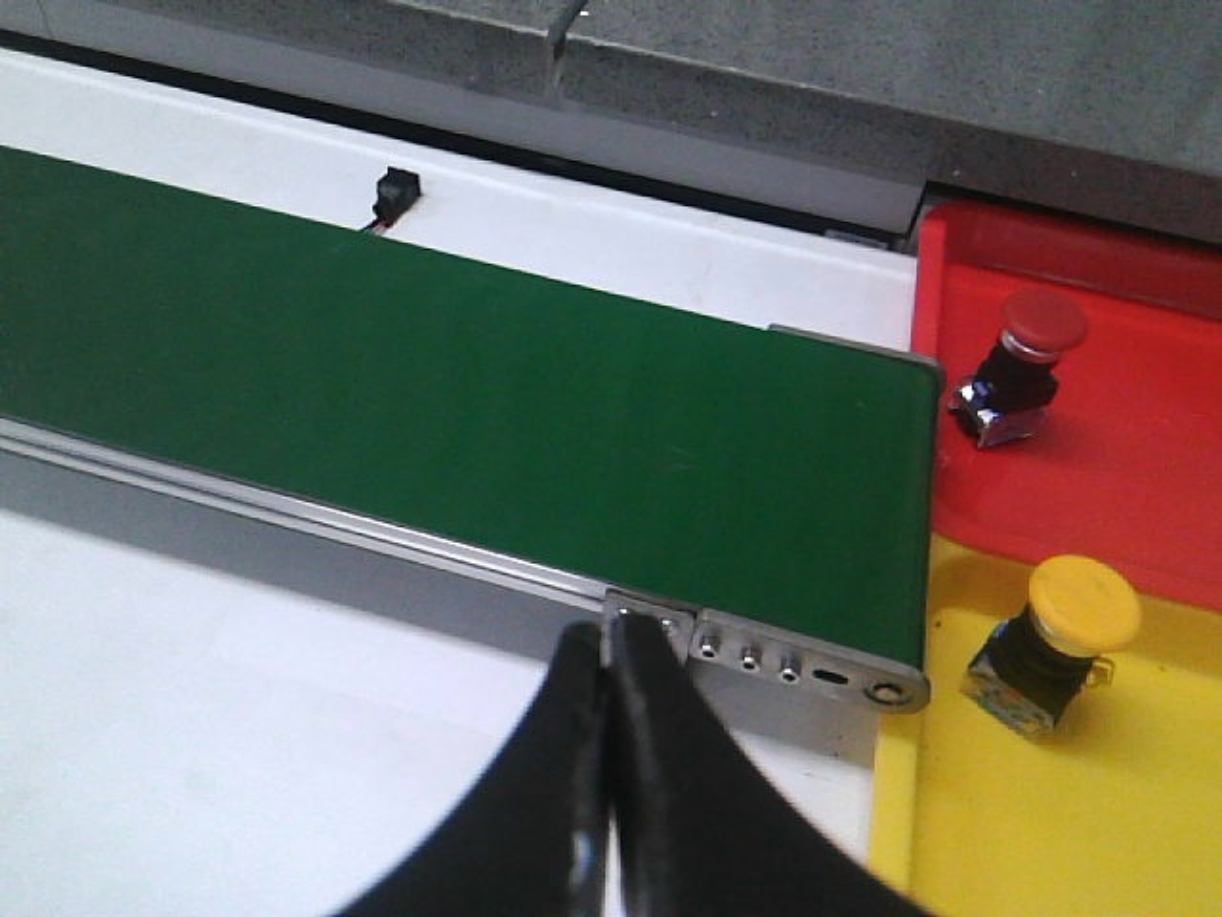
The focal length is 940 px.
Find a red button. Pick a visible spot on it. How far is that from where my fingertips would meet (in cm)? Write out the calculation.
Where the fingertips would meet: pixel (629, 694), depth ≈ 11.7 cm
Red button: pixel (1045, 319), depth ≈ 42.6 cm
Ahead = object depth - fingertip depth = 42.6 - 11.7 = 30.9 cm
Right of the fingertips ≈ 19.5 cm
Down from the fingertips ≈ -8.4 cm
Straight-line distance = sqrt(ahead^2 + right^2 + down^2) = sqrt(30.9^2 + 19.5^2 + (-8.4)^2) = 37.5 cm
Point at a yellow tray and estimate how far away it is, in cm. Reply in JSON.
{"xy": [1096, 816], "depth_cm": 35.8}
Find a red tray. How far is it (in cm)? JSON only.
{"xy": [1117, 482], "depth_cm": 46.8}
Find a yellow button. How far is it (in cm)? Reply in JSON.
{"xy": [1083, 602], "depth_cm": 32.9}
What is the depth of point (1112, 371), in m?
0.520
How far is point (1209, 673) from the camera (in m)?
0.399
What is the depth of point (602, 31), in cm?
53.0
